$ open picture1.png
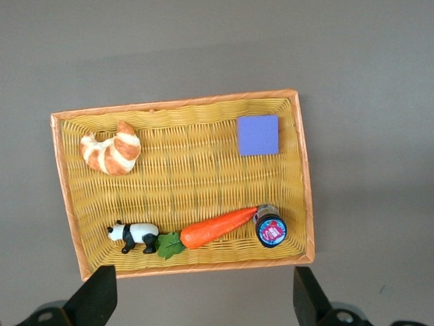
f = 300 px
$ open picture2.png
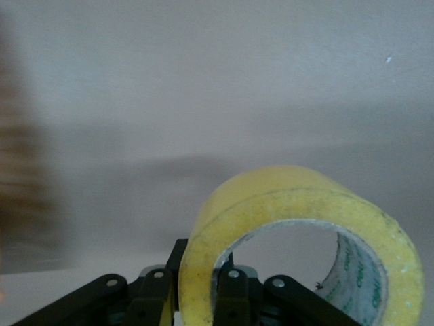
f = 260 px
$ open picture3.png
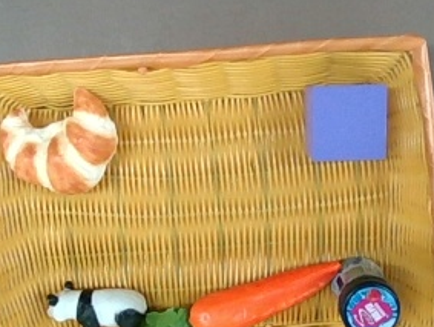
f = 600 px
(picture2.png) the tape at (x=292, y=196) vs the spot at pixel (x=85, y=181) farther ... the spot at pixel (x=85, y=181)
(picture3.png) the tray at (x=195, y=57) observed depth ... 0.48 meters
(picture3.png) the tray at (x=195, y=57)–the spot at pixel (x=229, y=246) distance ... 0.18 meters
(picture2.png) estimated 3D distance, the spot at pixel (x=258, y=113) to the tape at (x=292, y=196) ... 0.19 meters
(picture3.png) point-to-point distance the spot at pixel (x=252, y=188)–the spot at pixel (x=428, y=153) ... 0.16 meters
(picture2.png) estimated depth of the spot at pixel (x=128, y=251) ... 0.32 meters
